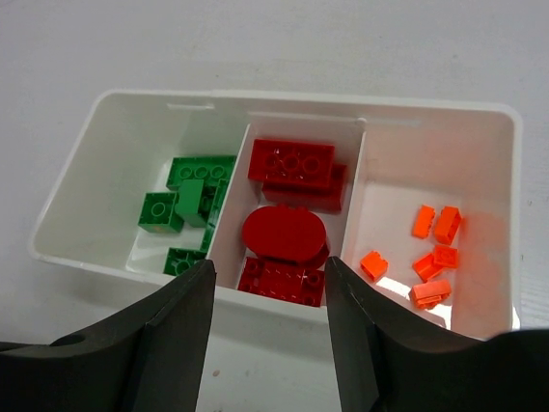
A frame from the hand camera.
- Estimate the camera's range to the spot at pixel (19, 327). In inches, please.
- 13.4 inches.
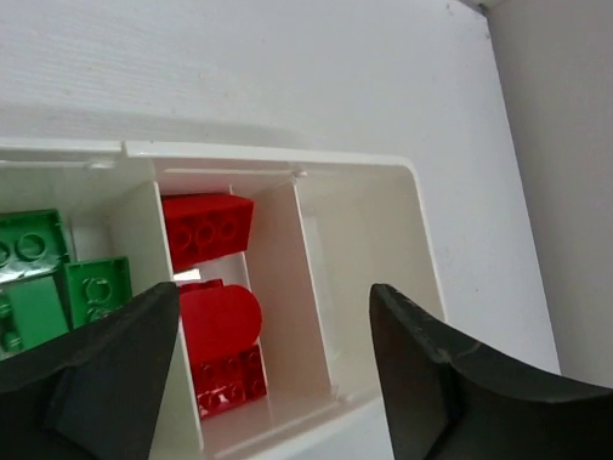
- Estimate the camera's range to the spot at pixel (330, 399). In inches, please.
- 10.2 inches.
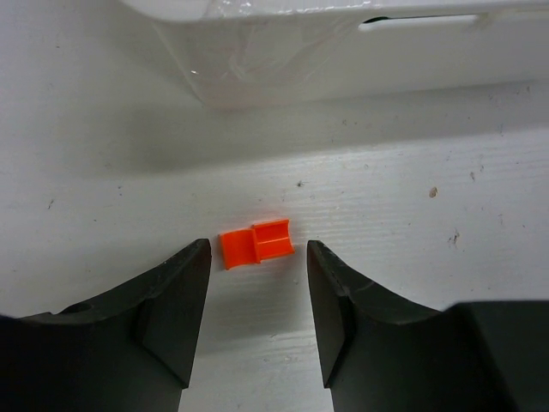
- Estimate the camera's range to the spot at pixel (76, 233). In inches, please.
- 5.6 inches.
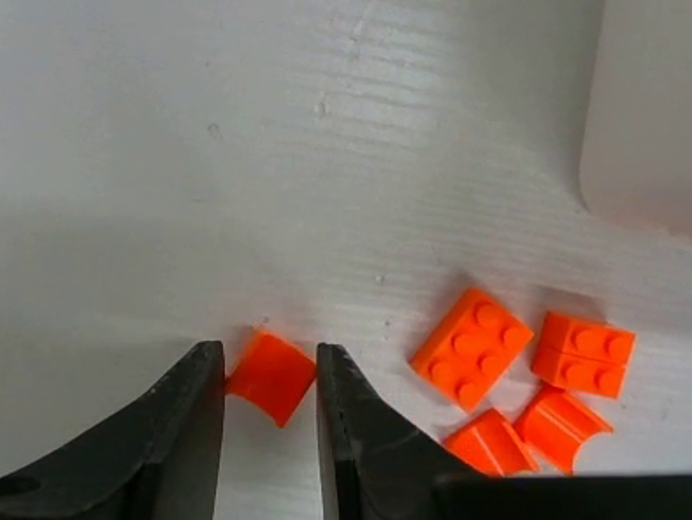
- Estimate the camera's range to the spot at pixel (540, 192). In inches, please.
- 6.4 inches.
